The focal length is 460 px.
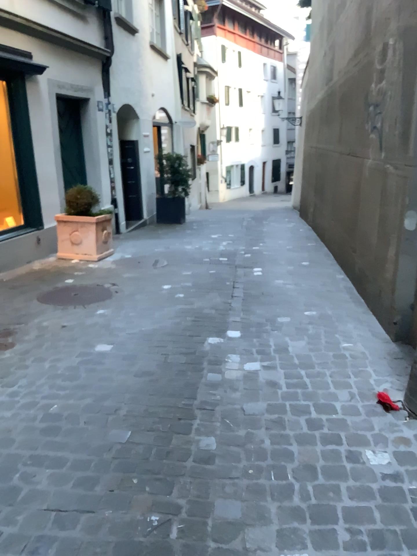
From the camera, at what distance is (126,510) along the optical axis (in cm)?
165

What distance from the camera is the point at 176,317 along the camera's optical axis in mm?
3709

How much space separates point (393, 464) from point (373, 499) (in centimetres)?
24

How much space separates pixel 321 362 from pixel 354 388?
36 centimetres

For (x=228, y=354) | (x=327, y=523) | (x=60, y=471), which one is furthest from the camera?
(x=228, y=354)

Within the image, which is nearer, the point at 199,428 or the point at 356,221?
the point at 199,428

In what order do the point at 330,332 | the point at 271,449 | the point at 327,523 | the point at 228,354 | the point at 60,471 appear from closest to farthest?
the point at 327,523 → the point at 60,471 → the point at 271,449 → the point at 228,354 → the point at 330,332

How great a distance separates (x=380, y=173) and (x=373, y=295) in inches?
34.4

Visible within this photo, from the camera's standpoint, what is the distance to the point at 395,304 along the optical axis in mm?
2957

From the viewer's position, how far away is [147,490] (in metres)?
1.75

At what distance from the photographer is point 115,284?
4.66 meters

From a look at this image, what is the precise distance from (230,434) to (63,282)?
3.11m

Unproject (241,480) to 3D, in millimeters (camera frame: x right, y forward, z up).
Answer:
(131, 1814, -814)

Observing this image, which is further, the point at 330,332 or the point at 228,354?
the point at 330,332

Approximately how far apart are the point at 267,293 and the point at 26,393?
2.42 metres

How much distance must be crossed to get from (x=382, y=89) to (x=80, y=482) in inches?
121

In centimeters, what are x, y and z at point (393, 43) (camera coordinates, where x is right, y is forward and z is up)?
(122, 304, 150)

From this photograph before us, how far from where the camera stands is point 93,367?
2803 millimetres

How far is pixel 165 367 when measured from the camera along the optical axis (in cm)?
282

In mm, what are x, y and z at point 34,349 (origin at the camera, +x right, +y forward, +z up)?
(-1142, 3066, -514)

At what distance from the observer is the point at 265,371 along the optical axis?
274cm

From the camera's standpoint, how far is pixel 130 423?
2197mm
